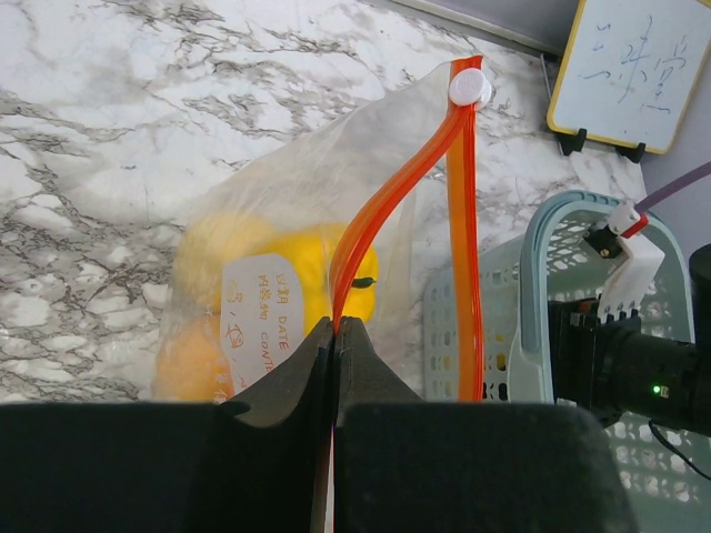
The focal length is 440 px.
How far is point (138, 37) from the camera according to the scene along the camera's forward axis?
37.1 centimetres

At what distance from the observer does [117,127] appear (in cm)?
34.9

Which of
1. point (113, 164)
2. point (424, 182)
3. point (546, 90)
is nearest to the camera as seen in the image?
point (113, 164)

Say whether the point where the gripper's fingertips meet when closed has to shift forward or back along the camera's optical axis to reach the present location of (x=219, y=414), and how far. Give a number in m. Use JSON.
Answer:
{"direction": "back", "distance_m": 0.115}

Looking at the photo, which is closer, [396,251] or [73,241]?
[73,241]

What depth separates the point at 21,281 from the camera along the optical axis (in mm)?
300

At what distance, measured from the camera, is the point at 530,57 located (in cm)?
63.0

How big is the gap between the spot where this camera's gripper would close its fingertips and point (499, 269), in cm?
24.4

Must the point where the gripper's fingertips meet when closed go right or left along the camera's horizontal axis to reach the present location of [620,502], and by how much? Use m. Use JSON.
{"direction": "right", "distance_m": 0.025}

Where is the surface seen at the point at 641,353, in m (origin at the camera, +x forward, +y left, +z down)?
(0.292, -0.191, 0.055)

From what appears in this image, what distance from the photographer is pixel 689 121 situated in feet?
2.277

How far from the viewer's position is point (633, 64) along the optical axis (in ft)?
1.974

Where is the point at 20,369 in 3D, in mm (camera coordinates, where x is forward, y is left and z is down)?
(290, 229, 65)

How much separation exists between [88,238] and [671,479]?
49.9 cm

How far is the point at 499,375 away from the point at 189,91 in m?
0.355

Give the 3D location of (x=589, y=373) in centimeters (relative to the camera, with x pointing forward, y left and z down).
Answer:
(30.1, -16.0, 7.1)

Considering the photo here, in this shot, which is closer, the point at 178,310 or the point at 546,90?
the point at 178,310

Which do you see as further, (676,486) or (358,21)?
(358,21)

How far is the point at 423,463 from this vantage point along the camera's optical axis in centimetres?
3.0

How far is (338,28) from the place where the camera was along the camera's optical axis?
475mm

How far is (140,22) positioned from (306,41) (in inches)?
6.18

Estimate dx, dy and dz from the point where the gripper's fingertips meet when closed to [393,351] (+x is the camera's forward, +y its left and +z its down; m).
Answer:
(0.279, -0.041, 0.059)

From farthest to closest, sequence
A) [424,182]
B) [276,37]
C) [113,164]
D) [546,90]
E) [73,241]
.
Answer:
[546,90] > [424,182] > [276,37] > [113,164] > [73,241]

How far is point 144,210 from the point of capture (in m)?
0.347

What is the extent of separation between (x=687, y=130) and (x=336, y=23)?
0.600m

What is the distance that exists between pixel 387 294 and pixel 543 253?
0.167 m

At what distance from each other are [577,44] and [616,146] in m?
0.207
